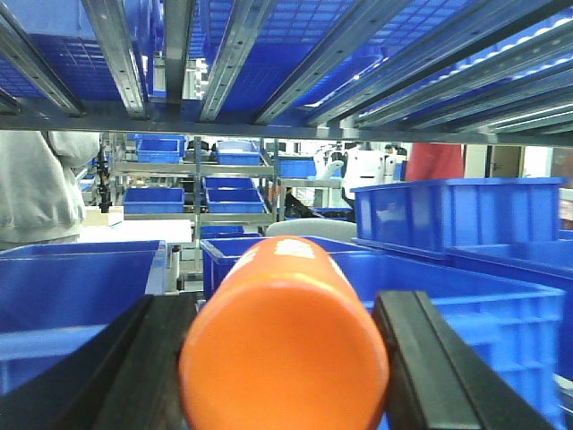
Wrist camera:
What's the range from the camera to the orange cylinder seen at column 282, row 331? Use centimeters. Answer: 9.4 cm or so.
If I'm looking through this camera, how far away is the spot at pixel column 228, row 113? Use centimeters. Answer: Somewhere near 115.7 cm.
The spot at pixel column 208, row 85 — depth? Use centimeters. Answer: Maybe 83.1 cm.
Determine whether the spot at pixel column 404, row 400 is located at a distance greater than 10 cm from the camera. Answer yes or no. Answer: no
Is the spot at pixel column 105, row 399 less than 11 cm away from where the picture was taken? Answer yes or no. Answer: yes
